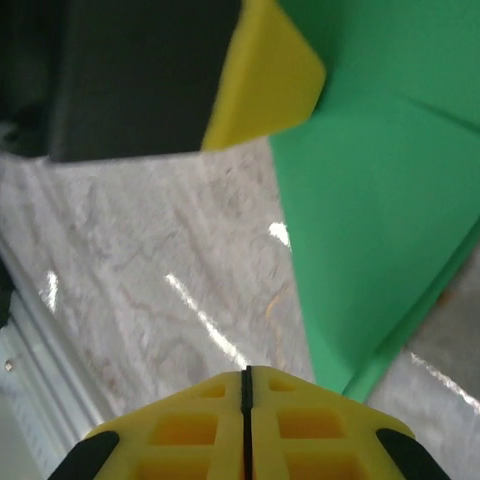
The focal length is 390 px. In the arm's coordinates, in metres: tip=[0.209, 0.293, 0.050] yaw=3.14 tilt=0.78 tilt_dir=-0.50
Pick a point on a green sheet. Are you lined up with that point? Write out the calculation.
Green sheet: pixel (440, 105)
Where the gripper would land, going straight down: (326, 343)
Error right in the picture ≈ 0.032 m
Error up in the picture ≈ 0.066 m
Picture right, in the arm's axes = (cos(yaw), sin(yaw)) = (cos(3.14), sin(3.14)) = (-1.000, 0.002)
Picture up, in the arm's axes = (-sin(yaw), cos(yaw)) = (-0.002, -1.000)
Move = error right × picture right + error up × picture up = 0.032 × (-1.000, 0.002) + 0.066 × (-0.002, -1.000) = (-0.032, -0.066) m
New position = tip + move = (0.209, 0.293) + (-0.032, -0.066) = (0.177, 0.227) m
Length of the move = √((-0.032)² + (-0.066)²) = 0.073 m
Lined up (within 0.02 m)? 0.073 ≥ 0.02, so no
